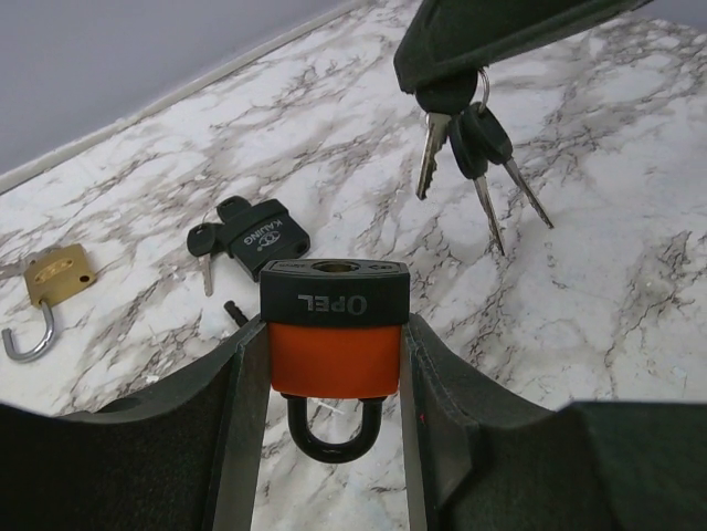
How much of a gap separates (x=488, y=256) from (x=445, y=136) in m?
0.181

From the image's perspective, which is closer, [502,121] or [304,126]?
[502,121]

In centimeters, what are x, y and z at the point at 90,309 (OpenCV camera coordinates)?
(-20.8, 2.9, 33.3)

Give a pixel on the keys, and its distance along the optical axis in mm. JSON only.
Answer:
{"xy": [470, 148], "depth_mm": 150}

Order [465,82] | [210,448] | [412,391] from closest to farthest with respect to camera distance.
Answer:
[210,448] < [412,391] < [465,82]

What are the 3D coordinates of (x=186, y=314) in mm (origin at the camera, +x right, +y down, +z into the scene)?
(-127, 32, 320)

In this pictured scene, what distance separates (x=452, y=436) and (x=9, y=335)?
1.222ft

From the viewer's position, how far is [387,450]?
0.247m

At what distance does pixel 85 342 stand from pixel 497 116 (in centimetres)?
40.7

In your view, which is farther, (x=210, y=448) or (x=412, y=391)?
(x=412, y=391)

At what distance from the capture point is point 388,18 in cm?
57.7

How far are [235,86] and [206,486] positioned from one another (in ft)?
1.700

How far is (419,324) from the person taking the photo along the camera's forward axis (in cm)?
13.2

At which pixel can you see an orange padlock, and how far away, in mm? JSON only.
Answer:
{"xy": [331, 360], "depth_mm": 129}

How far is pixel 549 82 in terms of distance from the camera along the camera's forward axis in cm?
44.6

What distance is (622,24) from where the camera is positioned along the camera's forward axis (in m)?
0.499

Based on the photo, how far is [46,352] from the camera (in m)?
0.313

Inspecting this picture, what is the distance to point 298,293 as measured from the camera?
0.413ft

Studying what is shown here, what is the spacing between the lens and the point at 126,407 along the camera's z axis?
0.072 meters
